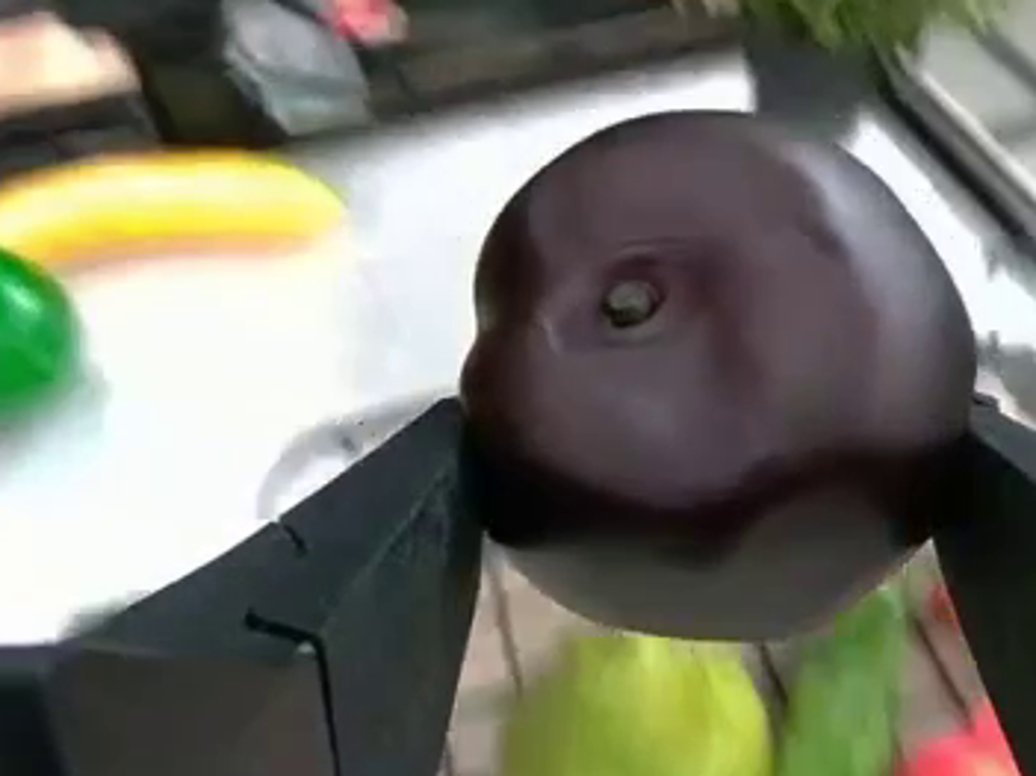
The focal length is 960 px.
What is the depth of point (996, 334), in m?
0.445
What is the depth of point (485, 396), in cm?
9.7
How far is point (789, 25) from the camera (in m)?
0.447
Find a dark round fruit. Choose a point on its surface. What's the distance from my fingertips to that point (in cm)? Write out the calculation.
Where the fingertips would meet: at (734, 450), depth ≈ 10.9 cm
Dark round fruit: at (712, 367), depth ≈ 9.1 cm
Ahead = object depth − fingertip depth = 9.1 − 10.9 = -1.8 cm
Right of the fingertips ≈ -0.4 cm
Down from the fingertips ≈ -1.1 cm
Total distance = √(ahead² + right² + down²) = √((-1.8)² + (-0.4)² + (-1.1)²) = 2.1 cm
